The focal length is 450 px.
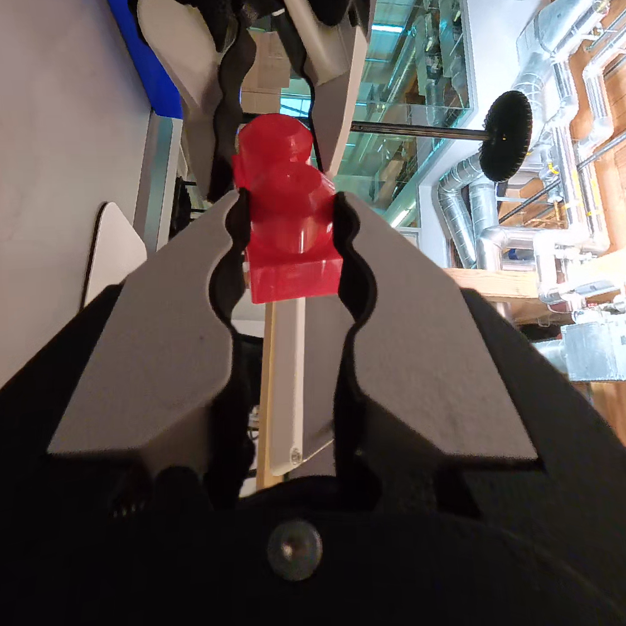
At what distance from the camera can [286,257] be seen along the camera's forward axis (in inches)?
5.61

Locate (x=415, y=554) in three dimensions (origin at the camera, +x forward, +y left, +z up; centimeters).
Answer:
(5.5, -1.1, -2.5)

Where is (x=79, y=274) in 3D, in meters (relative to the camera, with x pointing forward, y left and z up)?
(0.342, 0.183, 0.033)

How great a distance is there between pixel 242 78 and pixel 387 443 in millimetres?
179

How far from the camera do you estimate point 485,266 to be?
3.306 m

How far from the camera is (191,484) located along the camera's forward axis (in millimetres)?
63

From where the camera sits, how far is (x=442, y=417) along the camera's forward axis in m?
0.072

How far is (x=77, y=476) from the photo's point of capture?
6.3cm

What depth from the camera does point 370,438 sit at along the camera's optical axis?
76 mm

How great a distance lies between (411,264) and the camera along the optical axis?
101mm

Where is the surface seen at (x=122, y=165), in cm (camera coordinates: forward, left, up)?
(41.2, 18.7, 14.7)

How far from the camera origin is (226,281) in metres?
0.100

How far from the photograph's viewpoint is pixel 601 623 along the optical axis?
0.169 feet
